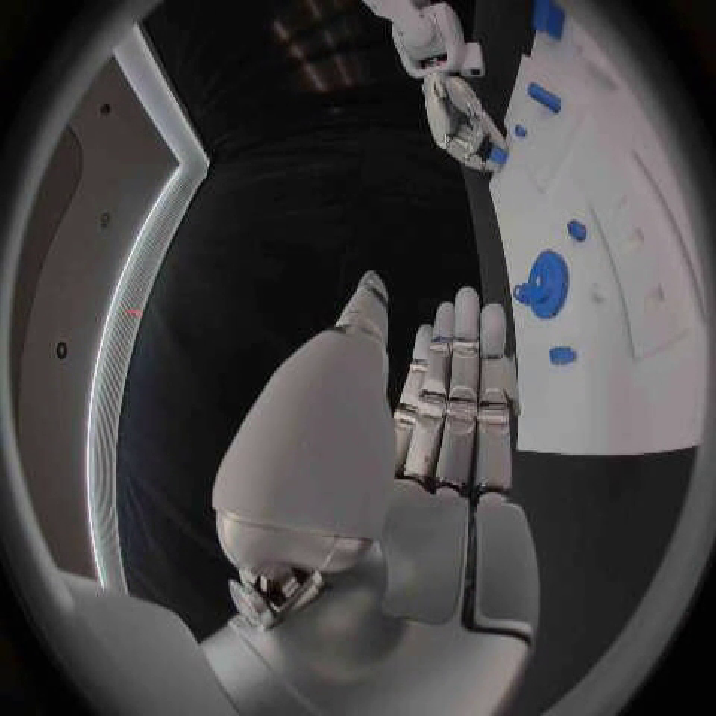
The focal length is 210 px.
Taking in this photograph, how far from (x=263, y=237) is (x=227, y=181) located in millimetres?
774

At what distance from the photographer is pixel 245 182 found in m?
1.038

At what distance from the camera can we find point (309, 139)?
1.093 metres

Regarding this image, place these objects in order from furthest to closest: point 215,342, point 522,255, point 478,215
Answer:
point 215,342 → point 478,215 → point 522,255

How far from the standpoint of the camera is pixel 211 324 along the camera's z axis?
2.560 ft

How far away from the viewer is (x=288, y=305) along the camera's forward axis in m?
0.784

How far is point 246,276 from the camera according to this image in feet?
2.726

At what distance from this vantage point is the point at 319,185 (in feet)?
3.096

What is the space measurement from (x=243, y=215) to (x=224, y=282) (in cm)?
37.9

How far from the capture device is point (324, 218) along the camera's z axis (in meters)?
0.882

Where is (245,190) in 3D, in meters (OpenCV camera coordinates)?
(-0.744, -0.870, 1.012)

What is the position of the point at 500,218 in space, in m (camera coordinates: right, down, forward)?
(0.238, -0.194, 0.271)

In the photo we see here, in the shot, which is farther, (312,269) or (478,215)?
(312,269)

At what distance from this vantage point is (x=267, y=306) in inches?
30.96

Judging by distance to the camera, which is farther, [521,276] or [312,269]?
[312,269]

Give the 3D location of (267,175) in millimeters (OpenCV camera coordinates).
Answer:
(-600, -946, 1024)

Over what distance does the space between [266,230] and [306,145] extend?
2.230ft

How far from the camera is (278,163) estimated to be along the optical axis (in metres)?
1.049

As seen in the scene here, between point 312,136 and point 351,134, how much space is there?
0.289 meters

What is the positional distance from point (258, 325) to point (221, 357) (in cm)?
19.8

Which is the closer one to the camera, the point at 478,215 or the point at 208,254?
the point at 478,215

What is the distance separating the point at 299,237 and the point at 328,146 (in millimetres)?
678

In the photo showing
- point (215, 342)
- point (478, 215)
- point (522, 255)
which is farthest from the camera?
point (215, 342)
